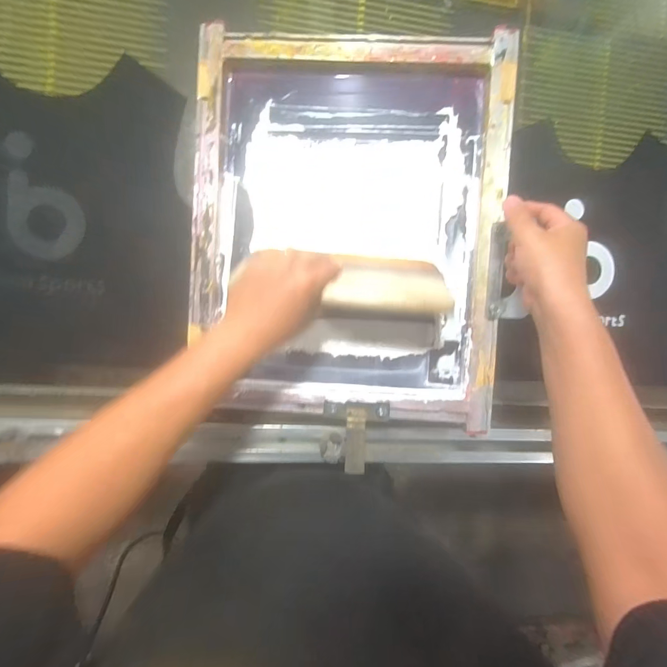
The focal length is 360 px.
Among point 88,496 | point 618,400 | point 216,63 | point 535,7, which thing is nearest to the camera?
point 88,496

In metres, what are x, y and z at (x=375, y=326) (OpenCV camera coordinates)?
(0.057, -0.009, 0.481)

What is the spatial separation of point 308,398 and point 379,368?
0.343ft

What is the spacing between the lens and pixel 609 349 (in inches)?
12.47

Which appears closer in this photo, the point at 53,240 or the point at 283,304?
the point at 283,304

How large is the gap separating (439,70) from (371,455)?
51.6 cm

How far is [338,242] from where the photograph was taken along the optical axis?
490 millimetres

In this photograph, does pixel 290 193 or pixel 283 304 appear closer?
pixel 283 304

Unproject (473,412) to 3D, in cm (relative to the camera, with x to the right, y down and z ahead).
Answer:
(18.0, 10.1, 45.8)

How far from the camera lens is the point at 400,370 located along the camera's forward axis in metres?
0.49

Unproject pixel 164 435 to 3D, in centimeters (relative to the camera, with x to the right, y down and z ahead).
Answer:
(-13.9, 8.4, 29.3)

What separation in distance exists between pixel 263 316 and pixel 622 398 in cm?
32.3

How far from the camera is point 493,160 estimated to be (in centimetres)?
44.4

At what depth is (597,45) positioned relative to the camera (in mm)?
560

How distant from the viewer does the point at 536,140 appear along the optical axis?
560 millimetres

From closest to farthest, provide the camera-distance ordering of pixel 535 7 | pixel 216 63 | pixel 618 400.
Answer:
pixel 618 400, pixel 216 63, pixel 535 7

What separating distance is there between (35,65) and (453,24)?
0.57 meters

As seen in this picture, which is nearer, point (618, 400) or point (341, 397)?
point (618, 400)

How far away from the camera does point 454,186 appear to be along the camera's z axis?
1.530ft

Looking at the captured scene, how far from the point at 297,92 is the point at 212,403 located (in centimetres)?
41.9

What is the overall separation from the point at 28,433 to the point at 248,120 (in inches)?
19.19

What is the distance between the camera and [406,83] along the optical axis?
46.2 centimetres

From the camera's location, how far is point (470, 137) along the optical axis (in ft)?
1.55
